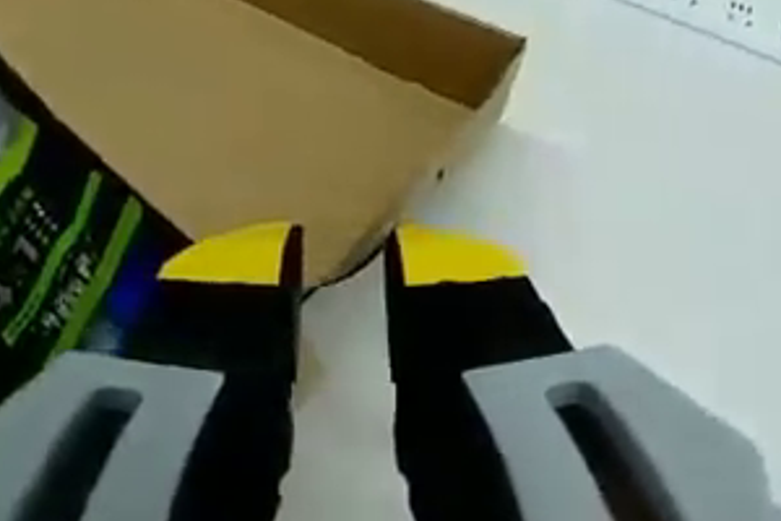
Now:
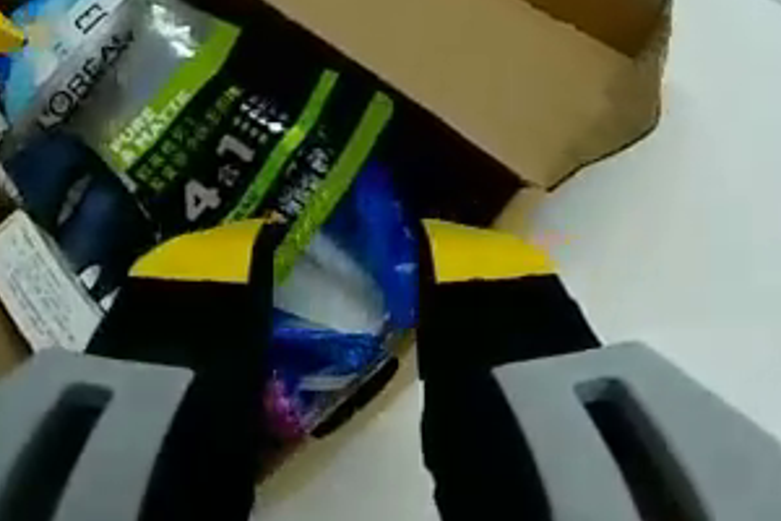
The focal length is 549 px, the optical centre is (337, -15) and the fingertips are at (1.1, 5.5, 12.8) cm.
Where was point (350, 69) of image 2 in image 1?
[108, 174]
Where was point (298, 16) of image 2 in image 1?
[93, 113]
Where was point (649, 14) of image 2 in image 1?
[497, 63]
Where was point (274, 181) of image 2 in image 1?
[50, 283]
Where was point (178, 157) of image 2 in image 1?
out of view
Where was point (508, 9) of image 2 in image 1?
[340, 78]
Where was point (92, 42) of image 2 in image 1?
out of view
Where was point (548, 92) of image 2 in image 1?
[368, 159]
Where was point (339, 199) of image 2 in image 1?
[96, 305]
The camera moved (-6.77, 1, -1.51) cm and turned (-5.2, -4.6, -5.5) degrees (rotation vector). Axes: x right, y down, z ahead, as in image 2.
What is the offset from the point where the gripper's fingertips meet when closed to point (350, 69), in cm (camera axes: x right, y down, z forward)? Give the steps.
Match in image 1: (108, 174)
Lens distortion: too large to triangulate
Depth ≈ 18.1 cm
Right of the camera = (x - centre x) · depth / focal length = (350 - 337) · 18.1 / 549 = 0.4 cm
Down from the camera = (y - centre y) · depth / focal length = (69 - (-15)) · 18.1 / 549 = 2.8 cm
Offset = (right, down, depth) - fingertips = (0.4, 2.8, 18.1) - (1.1, 5.5, 12.8) = (-0.7, -2.7, 5.3) cm
Between the fingers? no
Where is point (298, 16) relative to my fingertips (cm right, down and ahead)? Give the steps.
Match in image 1: (93, 113)
Lens distortion: too large to triangulate
Depth ≈ 19.5 cm
Right of the camera = (x - centre x) · depth / focal length = (298 - 337) · 19.5 / 549 = -1.4 cm
Down from the camera = (y - centre y) · depth / focal length = (16 - (-15)) · 19.5 / 549 = 1.1 cm
Offset = (right, down, depth) - fingertips = (-1.4, 1.1, 19.5) - (1.1, 5.5, 12.8) = (-2.5, -4.4, 6.7) cm
Between the fingers? no
